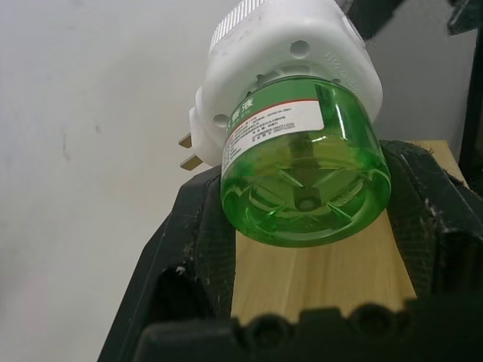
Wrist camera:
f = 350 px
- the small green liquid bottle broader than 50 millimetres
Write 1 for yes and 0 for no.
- 0
